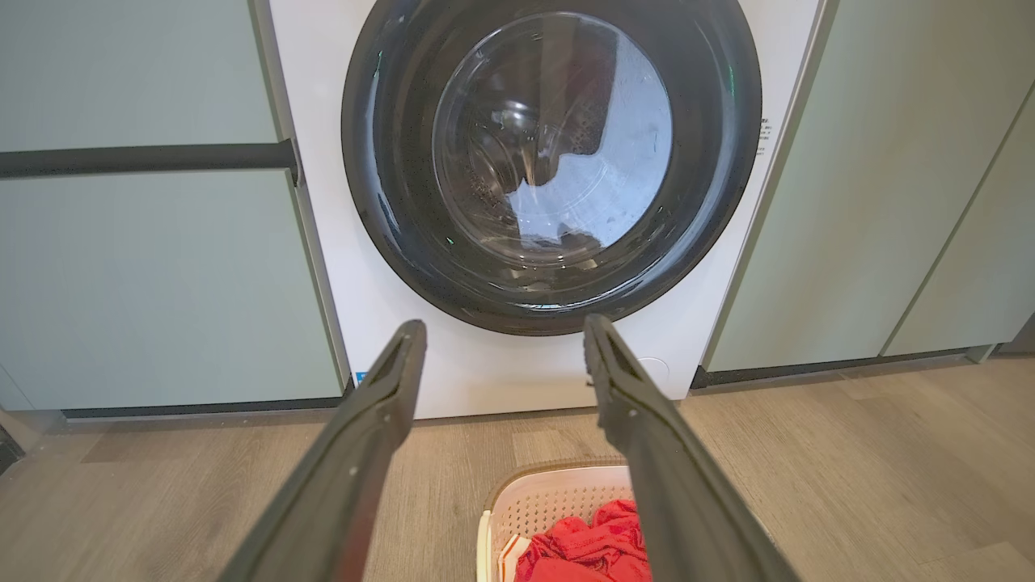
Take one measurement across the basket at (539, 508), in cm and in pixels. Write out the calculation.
Real size ~ 18.7 cm
Edge pixels: (477, 548), (608, 465)
Size in the image = sqrt((608 - 477)**2 + (548 - 465)**2) = 155 px
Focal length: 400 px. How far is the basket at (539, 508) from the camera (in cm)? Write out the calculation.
Depth = focal length * real size / size in the image = 400 * 18.7 / 155 = 48.3 cm
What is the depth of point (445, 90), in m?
0.43
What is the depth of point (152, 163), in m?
0.44
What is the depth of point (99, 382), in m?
0.59
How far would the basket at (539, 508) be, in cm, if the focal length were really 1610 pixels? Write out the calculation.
Depth = focal length * real size / size in the image = 1610 * 18.7 / 155 = 194.2 cm
